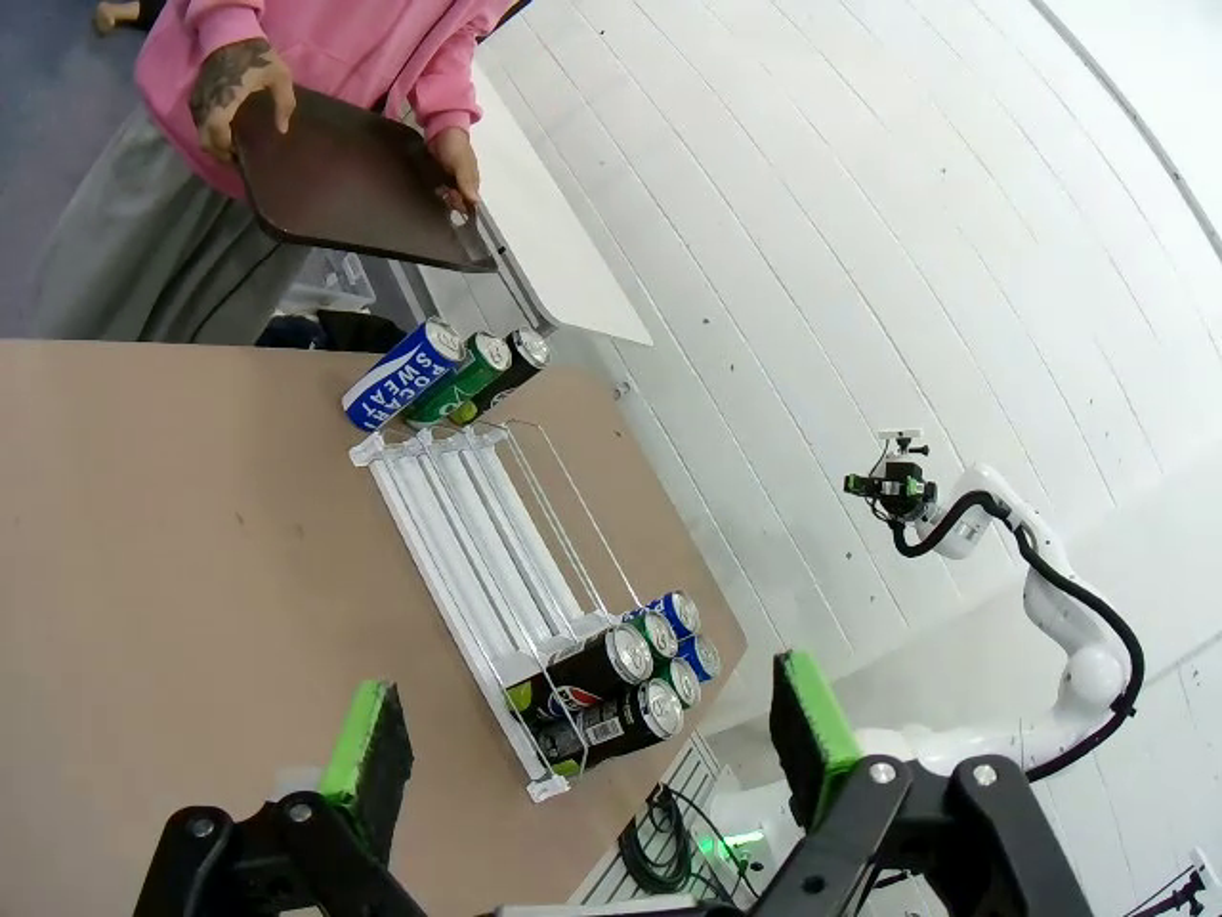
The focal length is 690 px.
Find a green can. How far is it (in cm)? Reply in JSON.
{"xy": [489, 358], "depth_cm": 69.2}
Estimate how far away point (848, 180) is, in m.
1.96
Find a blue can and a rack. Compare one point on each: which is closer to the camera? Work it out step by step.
Blue can: pixel (430, 352), depth ≈ 61.7 cm
Rack: pixel (516, 591), depth ≈ 72.9 cm
Comparison: 61.7 < 72.9
Answer: blue can
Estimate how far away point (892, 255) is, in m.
1.93
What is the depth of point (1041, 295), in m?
1.74
